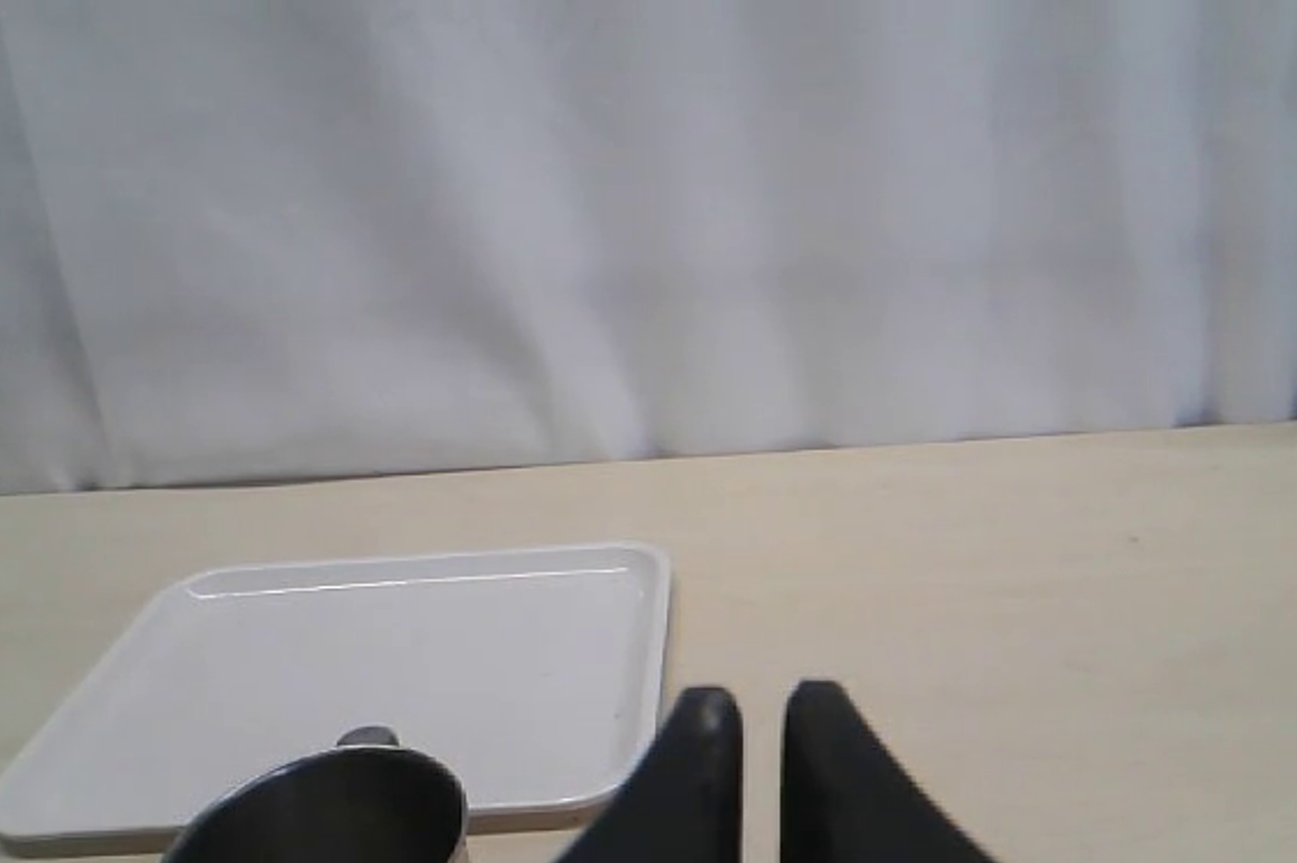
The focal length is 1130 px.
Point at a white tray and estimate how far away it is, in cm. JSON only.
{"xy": [511, 663], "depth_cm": 53.8}
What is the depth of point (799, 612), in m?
0.562
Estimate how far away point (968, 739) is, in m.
0.467
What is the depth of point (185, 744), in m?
0.501
